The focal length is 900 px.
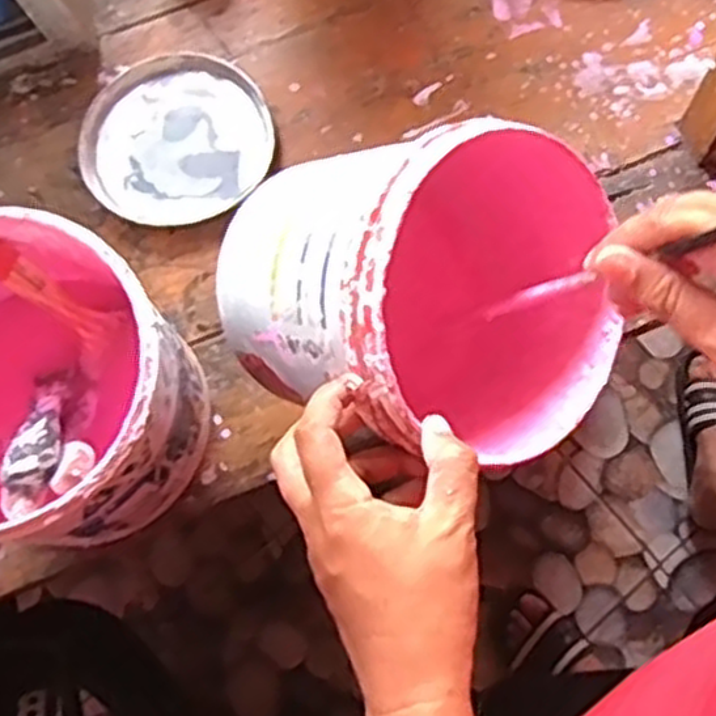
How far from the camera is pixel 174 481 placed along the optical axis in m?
0.63

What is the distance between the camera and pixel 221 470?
2.215 feet

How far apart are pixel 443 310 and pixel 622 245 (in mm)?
248

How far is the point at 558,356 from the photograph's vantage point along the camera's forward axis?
0.54 meters

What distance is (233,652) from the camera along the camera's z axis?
1.40 metres

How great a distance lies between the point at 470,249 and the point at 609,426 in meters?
0.83

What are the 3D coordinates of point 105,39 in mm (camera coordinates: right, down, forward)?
(-212, -269, 759)

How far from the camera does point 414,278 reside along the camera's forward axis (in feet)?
2.05

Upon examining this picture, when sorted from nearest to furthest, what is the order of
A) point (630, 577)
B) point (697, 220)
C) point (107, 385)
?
point (697, 220) → point (107, 385) → point (630, 577)

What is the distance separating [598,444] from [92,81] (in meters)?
0.92

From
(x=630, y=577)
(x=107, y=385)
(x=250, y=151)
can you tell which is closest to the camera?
(x=107, y=385)

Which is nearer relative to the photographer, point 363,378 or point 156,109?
point 363,378

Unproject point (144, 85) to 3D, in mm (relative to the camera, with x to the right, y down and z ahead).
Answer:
(-175, -225, 742)

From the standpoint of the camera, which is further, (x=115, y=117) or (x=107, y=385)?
(x=115, y=117)

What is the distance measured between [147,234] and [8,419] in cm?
17.0

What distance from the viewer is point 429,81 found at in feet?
2.36

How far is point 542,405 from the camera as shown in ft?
1.75

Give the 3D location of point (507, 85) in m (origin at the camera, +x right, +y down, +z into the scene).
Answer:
(0.121, -0.221, 0.709)

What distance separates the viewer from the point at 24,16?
68.8cm

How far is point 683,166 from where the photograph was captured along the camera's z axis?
2.217 feet

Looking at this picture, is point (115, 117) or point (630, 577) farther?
point (630, 577)

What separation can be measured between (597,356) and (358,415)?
15.0cm

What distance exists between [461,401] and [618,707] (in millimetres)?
206
